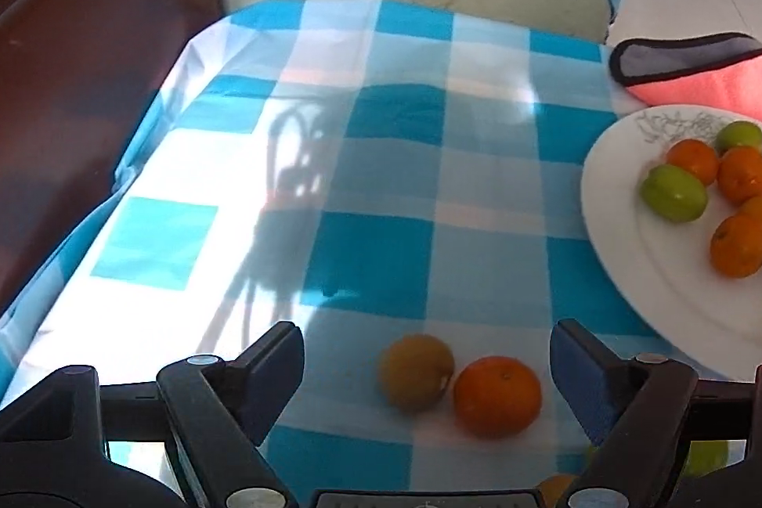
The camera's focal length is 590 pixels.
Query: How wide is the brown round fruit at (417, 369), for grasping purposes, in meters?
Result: 0.031 meters, roughly.
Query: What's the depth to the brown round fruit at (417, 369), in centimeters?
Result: Somewhere near 21.2 centimeters.
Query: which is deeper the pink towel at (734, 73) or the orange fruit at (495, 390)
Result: I think the pink towel.
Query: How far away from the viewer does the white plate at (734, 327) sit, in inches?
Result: Approximately 9.7 inches.
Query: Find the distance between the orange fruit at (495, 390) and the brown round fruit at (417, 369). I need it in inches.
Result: Around 1.2 inches.
